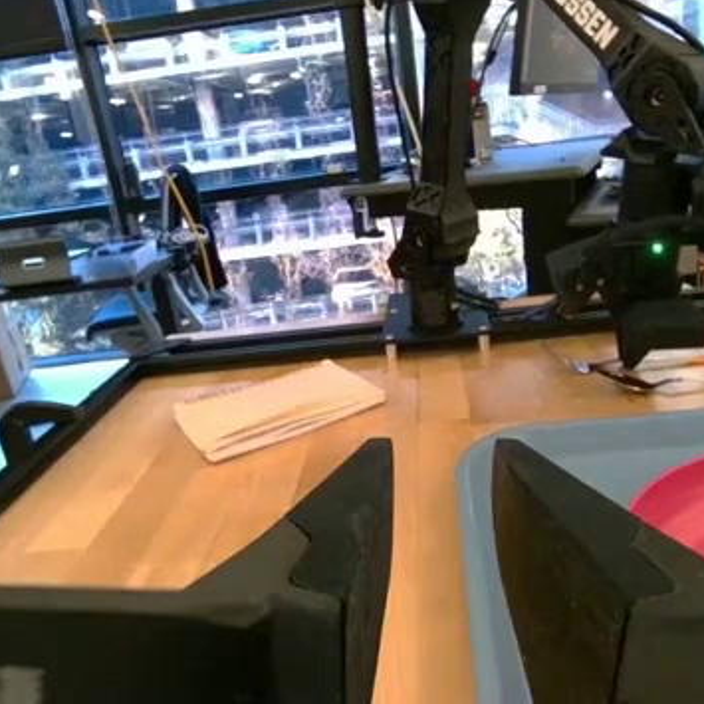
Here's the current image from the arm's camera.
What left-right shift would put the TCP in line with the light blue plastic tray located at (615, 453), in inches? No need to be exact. 7 in to the right
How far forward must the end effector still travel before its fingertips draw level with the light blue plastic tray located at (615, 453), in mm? 346 mm
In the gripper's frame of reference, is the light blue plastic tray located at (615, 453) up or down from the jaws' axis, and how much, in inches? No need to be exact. 7 in down
